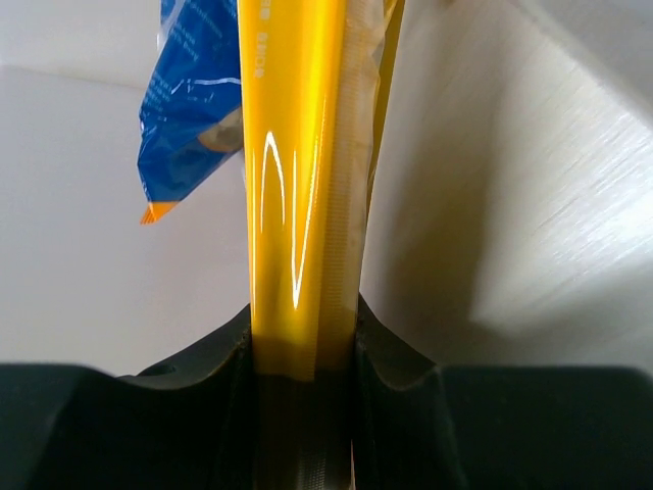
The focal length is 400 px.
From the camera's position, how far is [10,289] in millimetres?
291

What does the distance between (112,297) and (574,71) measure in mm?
331

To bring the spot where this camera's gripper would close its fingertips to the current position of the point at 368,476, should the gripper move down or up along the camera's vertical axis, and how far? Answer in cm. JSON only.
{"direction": "down", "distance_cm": 2.9}

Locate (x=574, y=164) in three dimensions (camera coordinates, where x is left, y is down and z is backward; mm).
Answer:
(-57, -19, -92)

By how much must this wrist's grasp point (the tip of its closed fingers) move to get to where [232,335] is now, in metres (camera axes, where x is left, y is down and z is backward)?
(0.017, 0.004, 0.052)

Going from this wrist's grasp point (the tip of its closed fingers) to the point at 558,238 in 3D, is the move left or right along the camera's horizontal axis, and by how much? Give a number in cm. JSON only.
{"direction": "right", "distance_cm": 6.2}

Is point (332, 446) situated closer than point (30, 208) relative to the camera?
Yes

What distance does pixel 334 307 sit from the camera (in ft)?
0.311

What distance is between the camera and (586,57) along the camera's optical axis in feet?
0.308

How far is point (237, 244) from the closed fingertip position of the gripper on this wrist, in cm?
26.3

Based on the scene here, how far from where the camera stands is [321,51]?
0.085m

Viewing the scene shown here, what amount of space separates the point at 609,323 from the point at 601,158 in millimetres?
36

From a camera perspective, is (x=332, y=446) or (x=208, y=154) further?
(x=208, y=154)

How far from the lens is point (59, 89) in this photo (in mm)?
415

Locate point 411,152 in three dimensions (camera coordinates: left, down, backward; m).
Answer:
(-0.032, -0.036, -0.150)

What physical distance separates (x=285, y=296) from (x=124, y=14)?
1.422ft

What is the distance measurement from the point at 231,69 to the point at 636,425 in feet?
0.769

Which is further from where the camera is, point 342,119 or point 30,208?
point 30,208

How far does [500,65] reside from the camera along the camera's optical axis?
11.1 cm

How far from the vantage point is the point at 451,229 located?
0.429 feet

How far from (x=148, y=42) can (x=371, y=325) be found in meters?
0.447

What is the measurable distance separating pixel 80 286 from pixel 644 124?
1.152ft

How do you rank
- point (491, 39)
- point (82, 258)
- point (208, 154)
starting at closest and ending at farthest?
point (491, 39) < point (208, 154) < point (82, 258)

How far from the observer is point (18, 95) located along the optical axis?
392 millimetres

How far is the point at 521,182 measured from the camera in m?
0.106

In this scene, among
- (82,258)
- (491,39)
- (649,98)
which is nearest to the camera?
(649,98)

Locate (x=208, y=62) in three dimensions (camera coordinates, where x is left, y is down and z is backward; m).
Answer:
(0.065, -0.103, -0.220)
